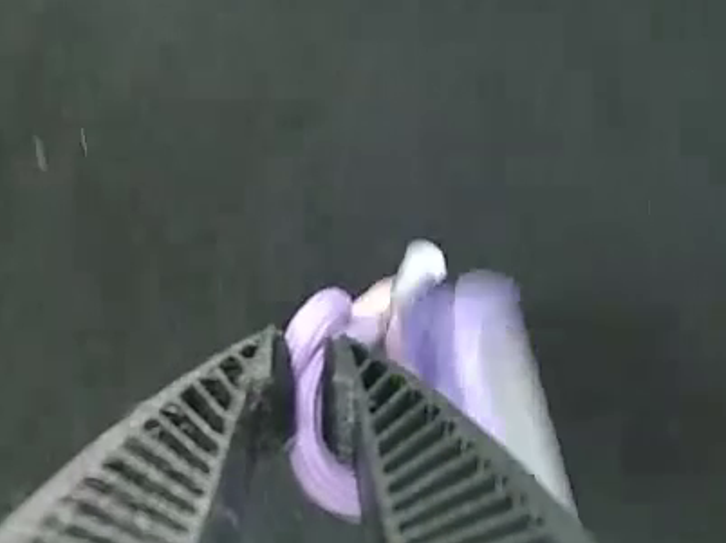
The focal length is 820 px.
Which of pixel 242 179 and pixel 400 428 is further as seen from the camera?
pixel 242 179

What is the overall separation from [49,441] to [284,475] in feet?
0.280

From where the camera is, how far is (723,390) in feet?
0.998

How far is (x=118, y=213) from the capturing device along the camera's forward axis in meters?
0.309

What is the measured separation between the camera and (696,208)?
0.314 meters

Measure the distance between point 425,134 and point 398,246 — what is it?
46 millimetres

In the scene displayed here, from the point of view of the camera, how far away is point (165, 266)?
306 mm

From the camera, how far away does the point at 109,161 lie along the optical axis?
0.311 m

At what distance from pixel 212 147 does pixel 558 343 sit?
0.151 metres

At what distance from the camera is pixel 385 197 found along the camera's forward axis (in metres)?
0.312

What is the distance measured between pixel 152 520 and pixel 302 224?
0.223 meters

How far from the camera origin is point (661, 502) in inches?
11.71

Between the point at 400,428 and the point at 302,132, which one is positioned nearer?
the point at 400,428

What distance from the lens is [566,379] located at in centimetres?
30.3

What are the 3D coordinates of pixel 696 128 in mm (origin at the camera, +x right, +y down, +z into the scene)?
(129, -56, 319)

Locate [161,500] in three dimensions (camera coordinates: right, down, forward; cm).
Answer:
(-2.3, 2.6, 9.4)

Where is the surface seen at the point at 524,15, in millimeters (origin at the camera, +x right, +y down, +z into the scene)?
(65, -102, 324)

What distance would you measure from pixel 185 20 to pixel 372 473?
0.855 ft

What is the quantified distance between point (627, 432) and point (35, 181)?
23.9cm

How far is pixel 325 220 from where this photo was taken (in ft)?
1.017
